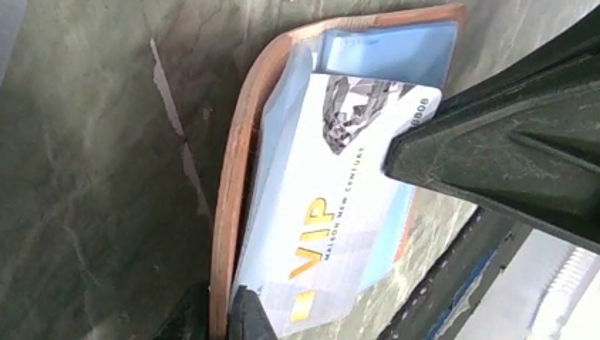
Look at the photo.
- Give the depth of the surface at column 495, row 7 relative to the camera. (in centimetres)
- Approximately 26.6 centimetres
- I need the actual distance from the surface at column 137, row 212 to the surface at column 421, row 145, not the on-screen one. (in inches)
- Approximately 3.6 inches
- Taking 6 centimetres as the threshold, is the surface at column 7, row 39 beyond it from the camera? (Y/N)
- Y
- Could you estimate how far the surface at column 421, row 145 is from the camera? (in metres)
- Approximately 0.187 metres
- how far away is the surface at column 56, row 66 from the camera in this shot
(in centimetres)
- Approximately 10.5 centimetres
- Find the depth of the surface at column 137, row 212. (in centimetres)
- Approximately 13.5 centimetres
